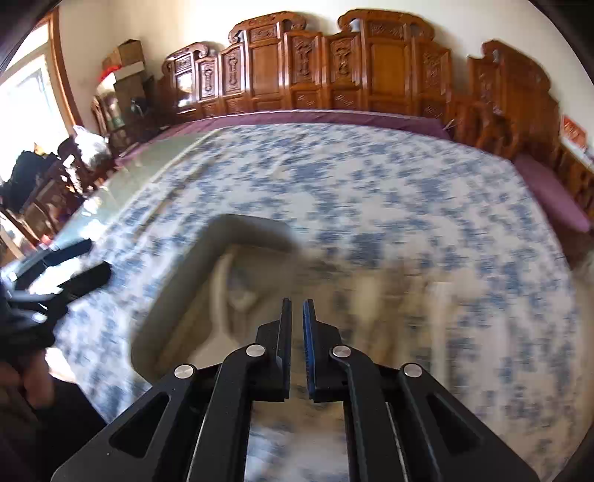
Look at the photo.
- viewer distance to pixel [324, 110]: 107.2 centimetres
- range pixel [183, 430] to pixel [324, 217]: 30.9 centimetres
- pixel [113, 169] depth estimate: 127.0 centimetres
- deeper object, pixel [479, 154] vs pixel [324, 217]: pixel [479, 154]
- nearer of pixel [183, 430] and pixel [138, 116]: pixel [183, 430]
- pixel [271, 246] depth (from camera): 28.8 centimetres
